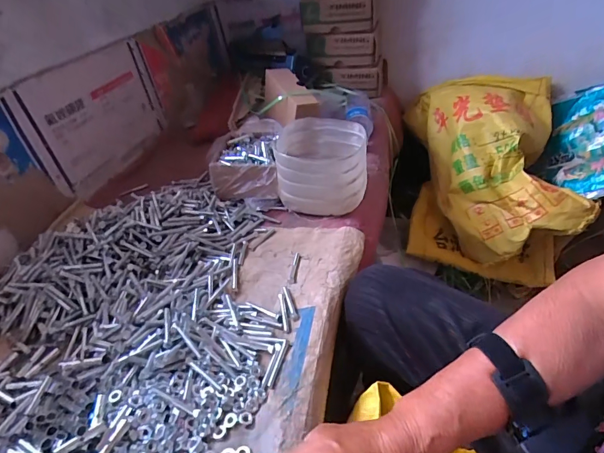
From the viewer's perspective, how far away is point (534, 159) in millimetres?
964

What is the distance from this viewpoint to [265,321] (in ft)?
1.66

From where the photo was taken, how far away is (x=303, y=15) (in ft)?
3.01

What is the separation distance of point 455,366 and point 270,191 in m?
0.43

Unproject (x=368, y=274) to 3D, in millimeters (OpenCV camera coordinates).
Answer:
(87, 61, 494)

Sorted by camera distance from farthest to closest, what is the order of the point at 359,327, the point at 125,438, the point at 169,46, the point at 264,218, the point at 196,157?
1. the point at 169,46
2. the point at 196,157
3. the point at 264,218
4. the point at 359,327
5. the point at 125,438

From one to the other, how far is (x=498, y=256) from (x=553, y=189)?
194 millimetres

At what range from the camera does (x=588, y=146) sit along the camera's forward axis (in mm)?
900

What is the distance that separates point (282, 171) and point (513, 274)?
680 mm

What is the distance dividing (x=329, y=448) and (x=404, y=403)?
0.262 ft

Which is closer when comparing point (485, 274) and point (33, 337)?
point (33, 337)

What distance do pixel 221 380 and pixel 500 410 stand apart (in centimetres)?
28.8

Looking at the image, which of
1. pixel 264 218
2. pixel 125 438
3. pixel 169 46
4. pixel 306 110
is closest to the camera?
pixel 125 438

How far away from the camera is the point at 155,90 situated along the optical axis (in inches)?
35.88

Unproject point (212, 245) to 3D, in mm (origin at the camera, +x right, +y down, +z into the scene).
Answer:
(-143, 29, 618)

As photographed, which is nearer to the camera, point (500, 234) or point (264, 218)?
point (264, 218)

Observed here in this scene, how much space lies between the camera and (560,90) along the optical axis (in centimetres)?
99.1

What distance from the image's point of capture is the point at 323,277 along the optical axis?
545 millimetres

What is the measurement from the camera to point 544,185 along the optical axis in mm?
798

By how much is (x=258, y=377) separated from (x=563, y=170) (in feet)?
2.85

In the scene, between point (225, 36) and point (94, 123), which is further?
point (225, 36)

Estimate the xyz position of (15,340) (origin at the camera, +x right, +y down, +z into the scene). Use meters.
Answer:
(-0.376, 0.148, 0.528)

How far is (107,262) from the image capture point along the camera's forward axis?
0.58 meters
